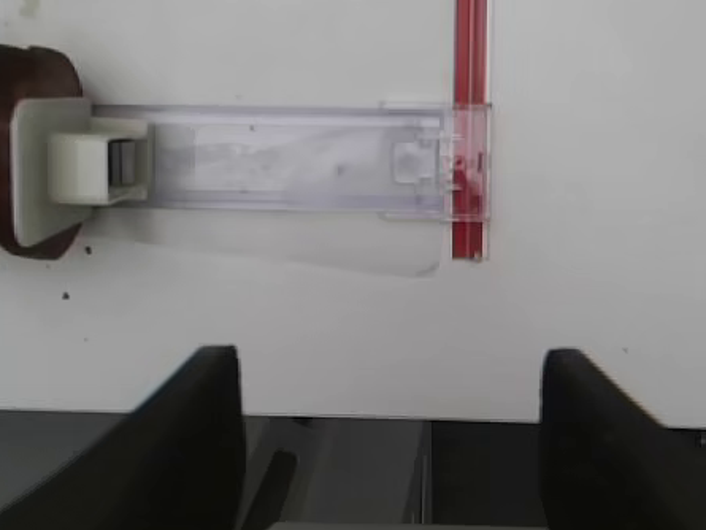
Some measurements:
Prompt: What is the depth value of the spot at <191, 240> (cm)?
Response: 27 centimeters.

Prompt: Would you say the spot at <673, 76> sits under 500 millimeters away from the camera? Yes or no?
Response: Yes.

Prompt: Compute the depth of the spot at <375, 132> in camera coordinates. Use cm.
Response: 25 centimeters.

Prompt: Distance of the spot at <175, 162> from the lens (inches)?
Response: 10 inches.

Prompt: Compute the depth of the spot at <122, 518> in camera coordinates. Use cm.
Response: 8 centimeters.

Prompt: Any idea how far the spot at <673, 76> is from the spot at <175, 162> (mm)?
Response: 165 millimeters.

